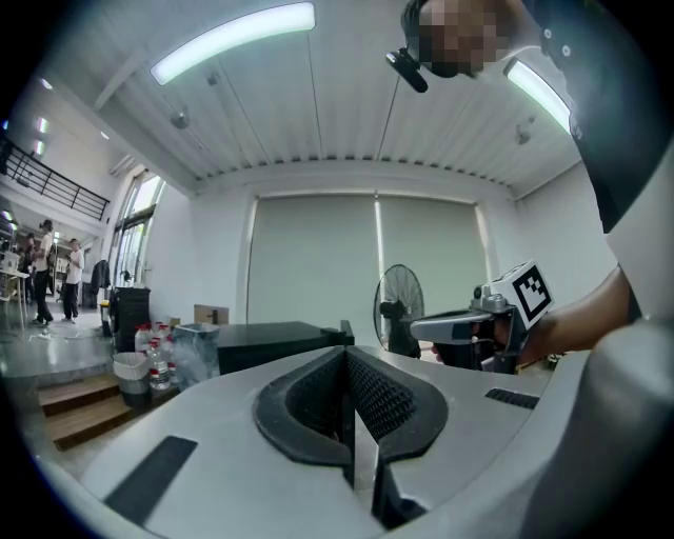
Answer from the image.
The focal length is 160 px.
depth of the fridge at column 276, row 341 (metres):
0.42
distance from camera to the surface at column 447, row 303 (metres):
1.92
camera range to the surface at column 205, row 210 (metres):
1.91
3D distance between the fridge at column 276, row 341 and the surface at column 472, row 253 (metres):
2.76
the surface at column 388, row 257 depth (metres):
2.01
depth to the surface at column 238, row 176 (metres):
1.89
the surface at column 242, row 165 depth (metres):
1.84
